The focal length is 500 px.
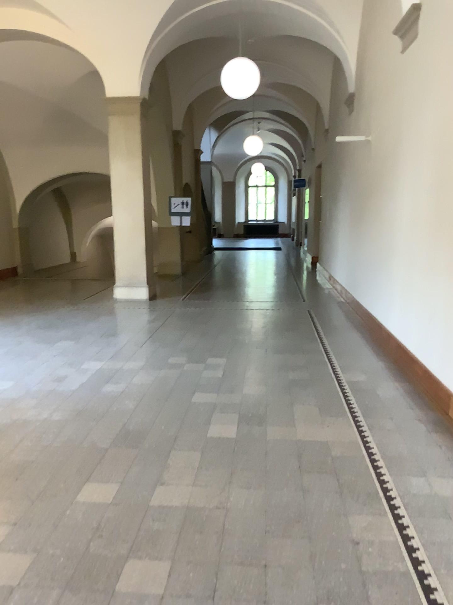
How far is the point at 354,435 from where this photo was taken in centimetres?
343

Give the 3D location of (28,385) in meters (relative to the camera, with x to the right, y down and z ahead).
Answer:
(-1.73, 0.78, 4.40)

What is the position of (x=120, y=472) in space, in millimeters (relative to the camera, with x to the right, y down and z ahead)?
(-620, 1040, 2953)

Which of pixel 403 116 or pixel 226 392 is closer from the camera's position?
pixel 226 392

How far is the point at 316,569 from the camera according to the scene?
2.14 metres

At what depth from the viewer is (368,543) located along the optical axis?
230 cm

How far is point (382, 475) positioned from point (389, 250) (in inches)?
103

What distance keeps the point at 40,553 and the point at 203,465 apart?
1.06m

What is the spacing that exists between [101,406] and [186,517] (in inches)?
64.8

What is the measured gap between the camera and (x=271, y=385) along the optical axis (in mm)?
4395

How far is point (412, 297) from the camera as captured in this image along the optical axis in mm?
4375

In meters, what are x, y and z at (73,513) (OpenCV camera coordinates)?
(-0.77, 1.10, 2.54)

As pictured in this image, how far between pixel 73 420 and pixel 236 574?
196cm

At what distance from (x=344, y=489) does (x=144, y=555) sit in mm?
1151

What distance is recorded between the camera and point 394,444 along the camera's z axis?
3.29 meters

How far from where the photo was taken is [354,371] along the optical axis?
474 cm

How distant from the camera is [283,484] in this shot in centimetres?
281

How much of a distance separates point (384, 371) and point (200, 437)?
2.11m

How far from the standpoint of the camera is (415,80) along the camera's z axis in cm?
427
